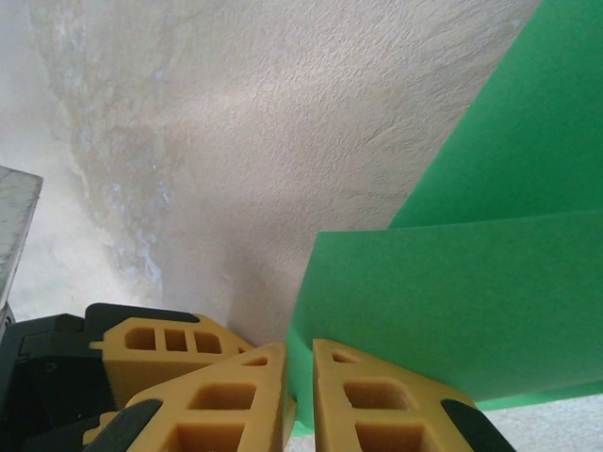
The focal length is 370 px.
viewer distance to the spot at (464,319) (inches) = 2.5
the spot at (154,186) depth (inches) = 6.2
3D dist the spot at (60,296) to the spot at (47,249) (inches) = 1.4
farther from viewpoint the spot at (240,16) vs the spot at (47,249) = spot at (47,249)
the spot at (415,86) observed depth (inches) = 3.3
